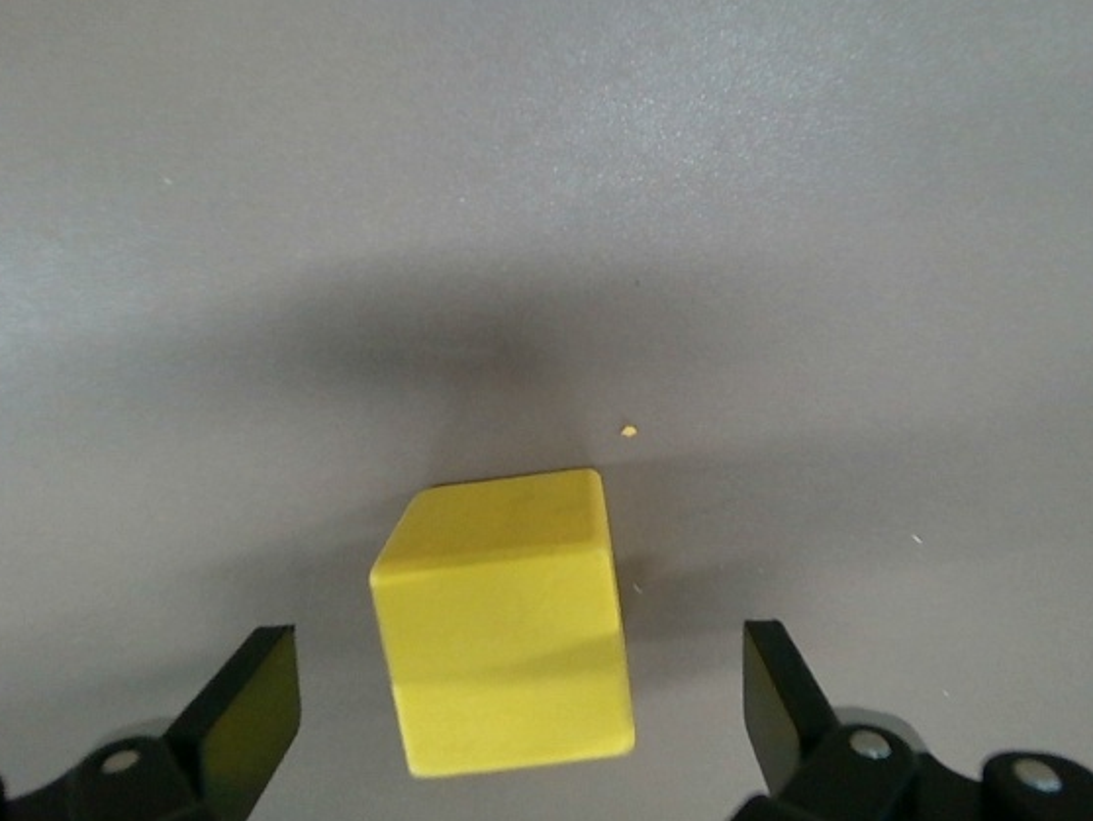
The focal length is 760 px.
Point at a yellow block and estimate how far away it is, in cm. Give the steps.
Pixel: (494, 592)
Edges: (481, 483), (516, 767)
Span in pixels = √((516 − 481)² + (767 − 483)²) = 286 px
True span ≈ 6.6 cm
Distance = focal length × true span / span in pixels = 760 × 6.6 / 286 = 17.5 cm
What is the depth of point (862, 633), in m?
0.21
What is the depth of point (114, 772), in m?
0.10
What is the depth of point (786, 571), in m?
0.20
